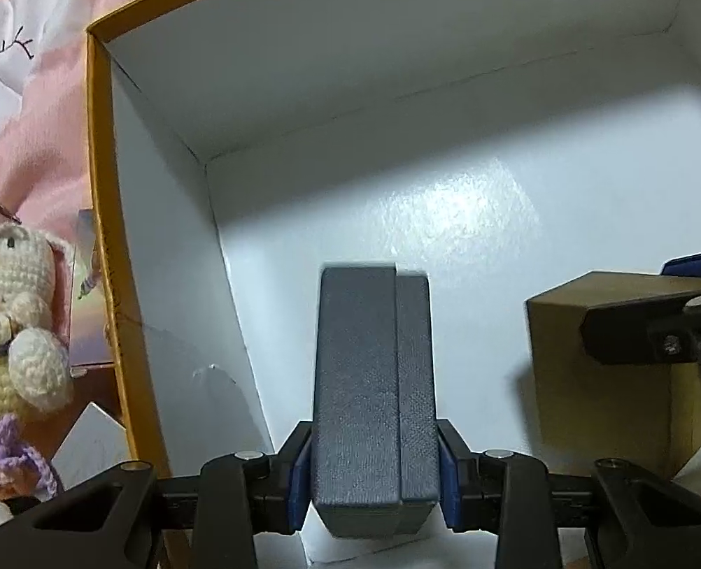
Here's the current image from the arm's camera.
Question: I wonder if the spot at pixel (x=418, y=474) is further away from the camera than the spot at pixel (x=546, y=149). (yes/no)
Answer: no

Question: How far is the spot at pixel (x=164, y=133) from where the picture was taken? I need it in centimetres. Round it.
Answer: Maybe 22 cm.

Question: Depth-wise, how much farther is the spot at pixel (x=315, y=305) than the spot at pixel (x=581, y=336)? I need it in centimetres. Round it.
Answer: 9 cm farther.

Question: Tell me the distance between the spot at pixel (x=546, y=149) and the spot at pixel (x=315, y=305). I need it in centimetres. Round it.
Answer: They're about 14 cm apart.

